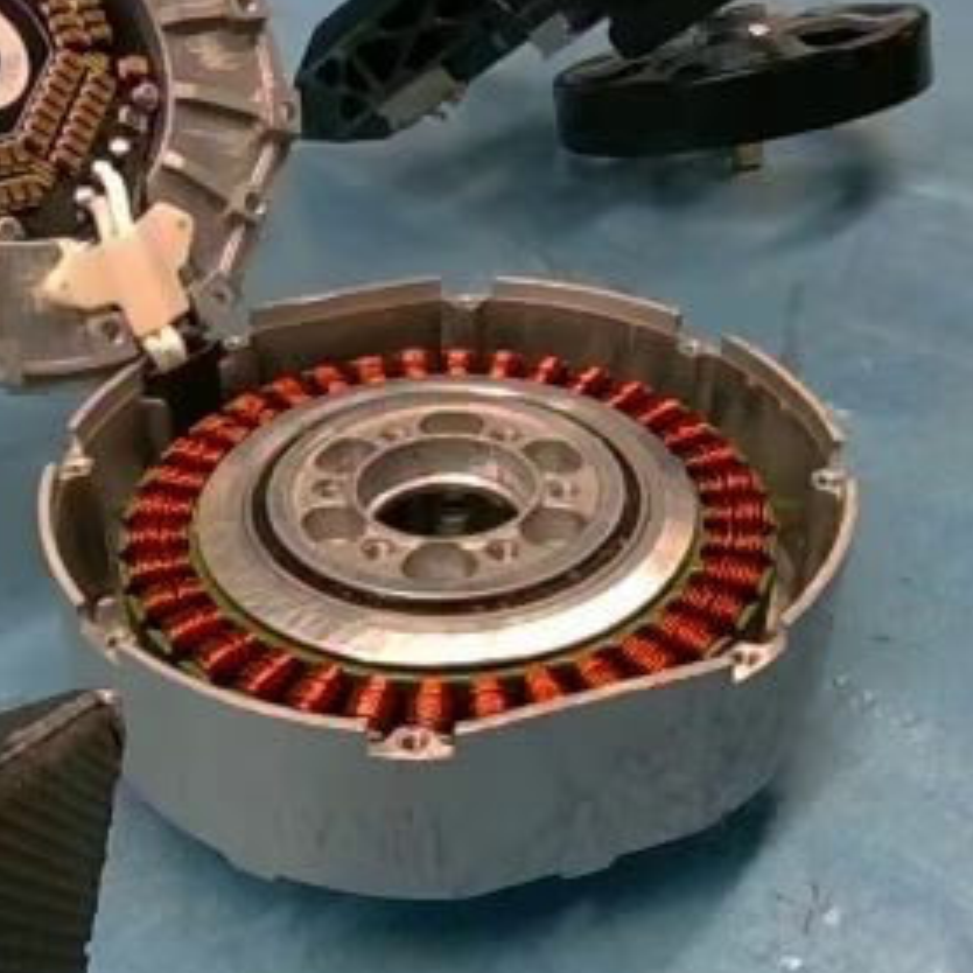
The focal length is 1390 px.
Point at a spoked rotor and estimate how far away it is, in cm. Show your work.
Location: (740, 78)
Edge pixels: (553, 88), (931, 70)
Apparent size = √((931 - 553)² + (88 - 70)²) = 378 px
Physical size ≈ 7.8 cm
Distance from the camera = focal length × physical size / apparent size = 1390 × 7.8 / 378 = 28.7 cm
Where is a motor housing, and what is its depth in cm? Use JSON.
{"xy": [449, 579], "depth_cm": 15.5}
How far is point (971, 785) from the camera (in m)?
0.16
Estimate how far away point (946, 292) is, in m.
0.26
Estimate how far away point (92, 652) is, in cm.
14.1
